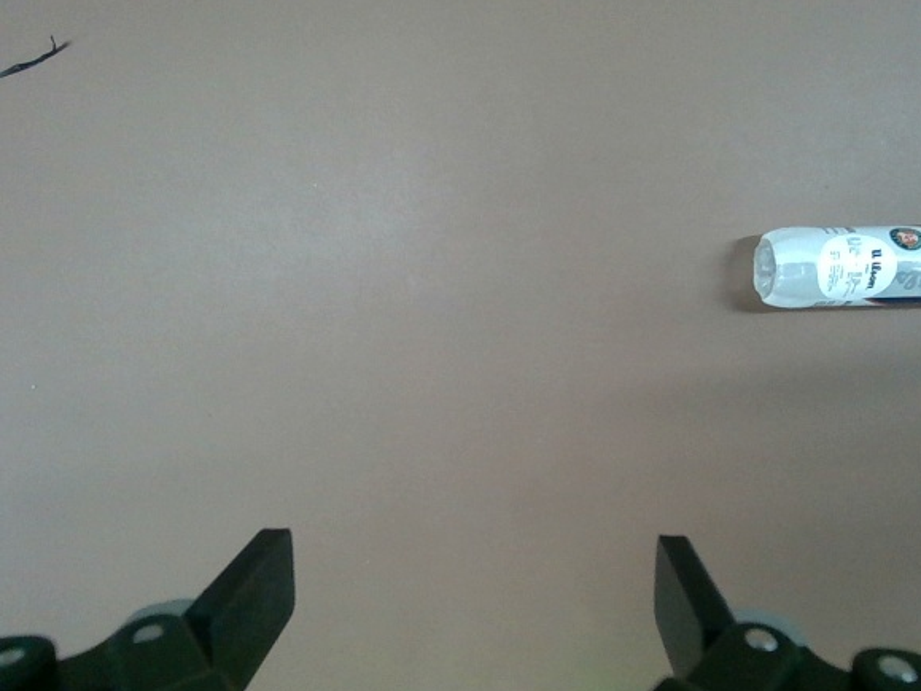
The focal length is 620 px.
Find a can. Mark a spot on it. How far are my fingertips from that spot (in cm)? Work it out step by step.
Where the fingertips would meet: pixel (475, 569), depth ≈ 16.4 cm
Can: pixel (807, 266), depth ≈ 54.8 cm
Forward = object depth - fingertip depth = 54.8 - 16.4 = 38.4 cm
Right of the fingertips ≈ 27.2 cm
Down from the fingertips ≈ -12.4 cm
Total distance = √(forward² + right² + down²) = √(38.4² + 27.2² + (-12.4)²) = 48.7 cm
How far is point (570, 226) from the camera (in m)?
0.622
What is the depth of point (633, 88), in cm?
60.3
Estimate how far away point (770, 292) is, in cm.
56.7
